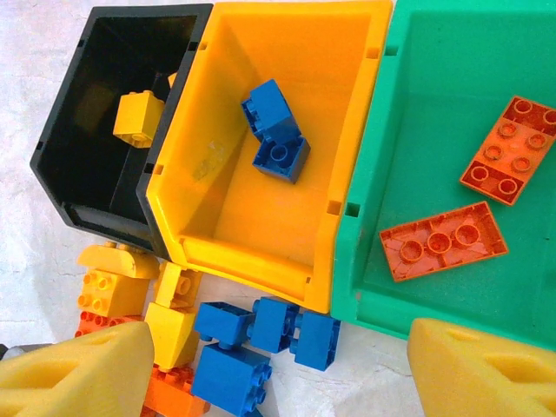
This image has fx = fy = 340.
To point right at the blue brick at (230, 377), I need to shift 3.0 cm to the left and 12.0 cm down.
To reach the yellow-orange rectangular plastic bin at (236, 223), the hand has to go left.
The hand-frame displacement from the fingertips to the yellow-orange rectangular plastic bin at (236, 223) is 3.2 cm to the left, 5.7 cm down and 17.1 cm forward.
